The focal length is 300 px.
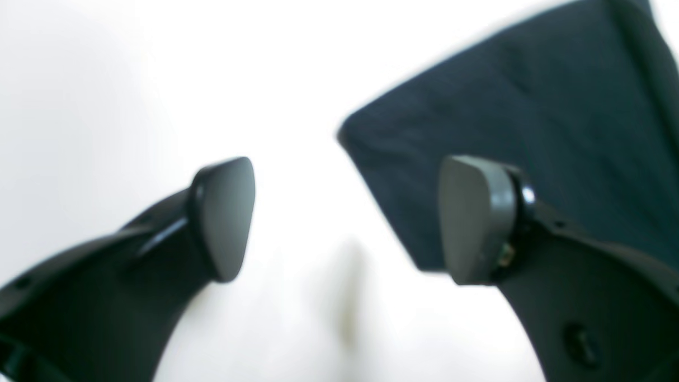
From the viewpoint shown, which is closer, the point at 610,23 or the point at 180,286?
the point at 180,286

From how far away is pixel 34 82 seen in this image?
13.4 cm

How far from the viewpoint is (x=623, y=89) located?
23.4 cm

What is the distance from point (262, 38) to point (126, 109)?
74mm

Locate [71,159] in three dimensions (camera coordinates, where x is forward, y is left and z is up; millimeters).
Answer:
(135, 117, 14)

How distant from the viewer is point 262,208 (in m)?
0.15

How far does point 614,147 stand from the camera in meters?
0.23

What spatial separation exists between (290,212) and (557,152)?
194 millimetres

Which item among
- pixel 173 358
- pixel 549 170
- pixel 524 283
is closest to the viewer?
pixel 524 283

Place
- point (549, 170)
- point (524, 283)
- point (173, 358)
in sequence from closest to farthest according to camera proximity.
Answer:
1. point (524, 283)
2. point (173, 358)
3. point (549, 170)

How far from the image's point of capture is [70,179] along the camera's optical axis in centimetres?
13.5

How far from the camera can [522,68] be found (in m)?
0.21

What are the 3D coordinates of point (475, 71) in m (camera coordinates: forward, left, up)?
(0.199, -0.090, 0.080)

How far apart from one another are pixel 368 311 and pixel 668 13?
0.39m

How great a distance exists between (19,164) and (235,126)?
0.291 feet

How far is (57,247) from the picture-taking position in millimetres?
131

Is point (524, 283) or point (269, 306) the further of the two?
point (269, 306)

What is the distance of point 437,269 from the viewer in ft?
0.58

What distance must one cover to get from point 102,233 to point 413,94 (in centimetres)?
17.6

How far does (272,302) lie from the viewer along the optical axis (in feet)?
0.49

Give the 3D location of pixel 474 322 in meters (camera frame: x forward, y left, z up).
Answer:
(0.179, -0.081, -0.079)
